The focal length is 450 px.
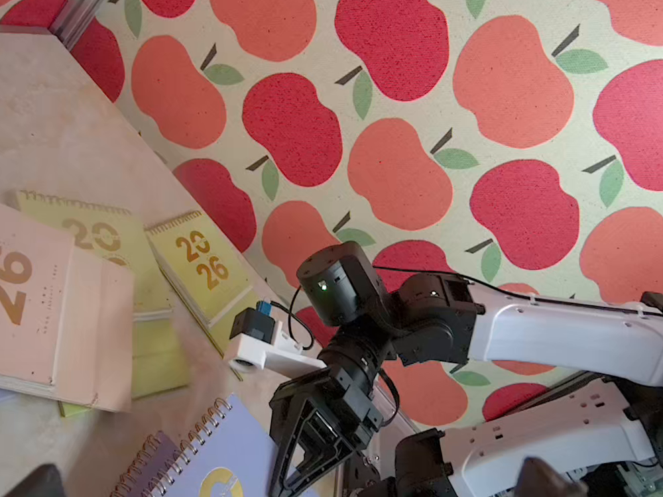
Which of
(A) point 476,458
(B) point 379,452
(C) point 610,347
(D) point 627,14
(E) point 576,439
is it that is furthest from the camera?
(B) point 379,452

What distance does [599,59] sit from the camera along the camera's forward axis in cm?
66.0

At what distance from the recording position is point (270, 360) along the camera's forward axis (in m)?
0.374

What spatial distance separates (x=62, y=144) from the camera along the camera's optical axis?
516mm

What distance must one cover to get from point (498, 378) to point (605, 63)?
20.49 inches

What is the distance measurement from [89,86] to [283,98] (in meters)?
0.301

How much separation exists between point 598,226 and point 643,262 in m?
0.095

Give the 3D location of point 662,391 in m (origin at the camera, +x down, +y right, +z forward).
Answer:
(0.122, 0.299, 0.451)

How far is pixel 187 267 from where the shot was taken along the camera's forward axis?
57.3cm

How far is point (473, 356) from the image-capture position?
1.390 feet

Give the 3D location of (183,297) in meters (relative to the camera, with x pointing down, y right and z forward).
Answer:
(0.057, -0.189, 0.547)

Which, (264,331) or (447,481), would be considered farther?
(447,481)

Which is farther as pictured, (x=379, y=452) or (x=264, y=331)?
(x=379, y=452)

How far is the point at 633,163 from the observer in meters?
0.711

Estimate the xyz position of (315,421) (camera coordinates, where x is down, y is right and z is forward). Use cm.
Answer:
(13.5, -1.6, 37.9)

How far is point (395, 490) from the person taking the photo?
0.557 meters

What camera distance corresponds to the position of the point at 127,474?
1.177ft

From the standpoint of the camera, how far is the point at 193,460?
326mm

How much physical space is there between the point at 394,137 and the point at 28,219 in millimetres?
527

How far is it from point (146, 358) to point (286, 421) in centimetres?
17.3

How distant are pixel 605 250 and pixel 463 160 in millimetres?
267

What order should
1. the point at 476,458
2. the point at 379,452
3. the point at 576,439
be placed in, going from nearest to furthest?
the point at 576,439 → the point at 476,458 → the point at 379,452

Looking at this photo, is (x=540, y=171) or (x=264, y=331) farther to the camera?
(x=540, y=171)
